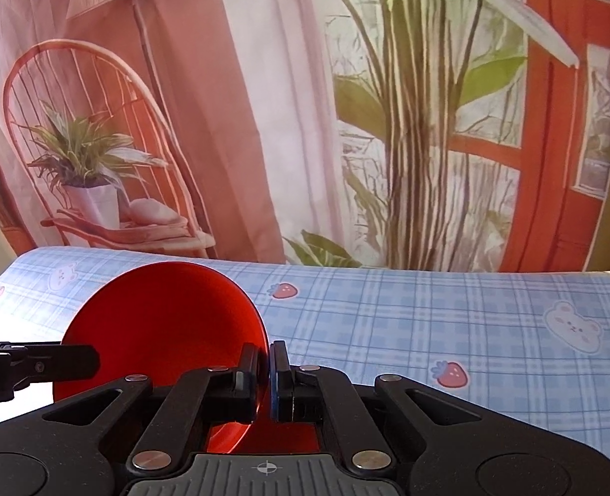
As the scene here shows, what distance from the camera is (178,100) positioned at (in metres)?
0.400

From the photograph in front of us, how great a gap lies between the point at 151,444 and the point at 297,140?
0.376 metres

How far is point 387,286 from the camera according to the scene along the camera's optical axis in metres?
0.364

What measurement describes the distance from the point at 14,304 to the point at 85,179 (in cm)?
23.4

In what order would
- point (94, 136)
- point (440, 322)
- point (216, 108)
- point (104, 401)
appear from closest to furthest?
point (104, 401)
point (440, 322)
point (216, 108)
point (94, 136)

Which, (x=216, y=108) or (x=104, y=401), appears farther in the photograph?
(x=216, y=108)

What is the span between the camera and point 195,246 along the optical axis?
0.563 metres

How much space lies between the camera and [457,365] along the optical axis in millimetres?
275

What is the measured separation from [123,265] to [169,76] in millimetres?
249

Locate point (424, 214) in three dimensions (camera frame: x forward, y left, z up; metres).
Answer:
(0.409, -0.135, 0.038)

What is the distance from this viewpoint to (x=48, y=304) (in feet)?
1.334

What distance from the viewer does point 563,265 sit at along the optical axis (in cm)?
35.1

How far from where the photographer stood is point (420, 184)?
38.5cm

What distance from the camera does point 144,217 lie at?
1.805 ft

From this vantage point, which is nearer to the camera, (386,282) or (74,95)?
(386,282)

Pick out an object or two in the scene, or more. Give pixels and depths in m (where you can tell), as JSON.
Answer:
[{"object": "printed backdrop", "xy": [229, 113], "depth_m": 0.398}, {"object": "bowl", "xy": [166, 314]}]

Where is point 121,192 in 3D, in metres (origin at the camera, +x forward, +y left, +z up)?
(0.527, 0.280, 0.088)

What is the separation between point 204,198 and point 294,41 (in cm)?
25.5
